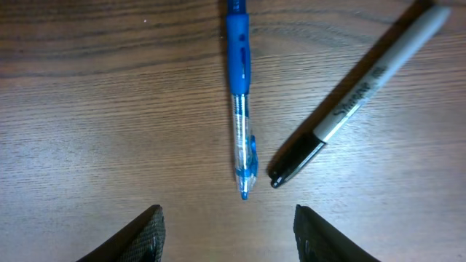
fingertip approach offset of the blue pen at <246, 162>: 65 mm.
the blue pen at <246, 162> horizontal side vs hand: Right.
